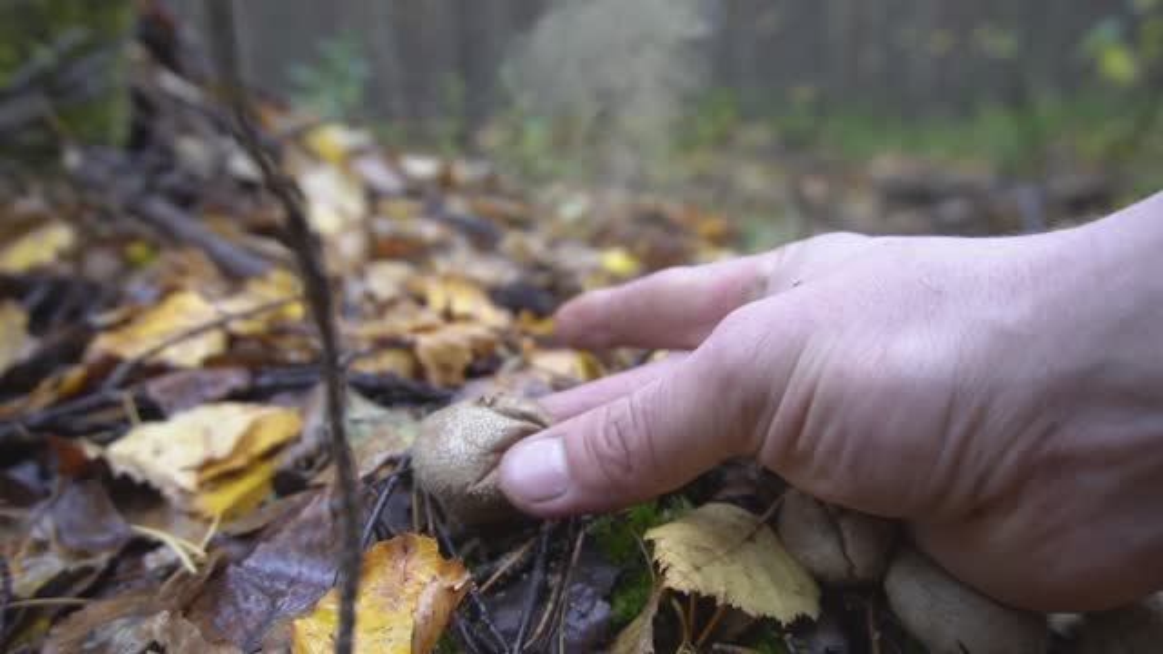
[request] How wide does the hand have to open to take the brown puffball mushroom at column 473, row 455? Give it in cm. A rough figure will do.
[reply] Maybe 3 cm.
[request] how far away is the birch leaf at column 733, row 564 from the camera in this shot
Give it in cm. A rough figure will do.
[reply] About 25 cm from the camera.
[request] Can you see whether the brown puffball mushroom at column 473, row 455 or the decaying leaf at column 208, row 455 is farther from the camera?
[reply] Looks like the decaying leaf.
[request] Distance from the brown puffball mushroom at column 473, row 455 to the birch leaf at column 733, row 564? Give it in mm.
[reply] About 66 mm, straight-line.
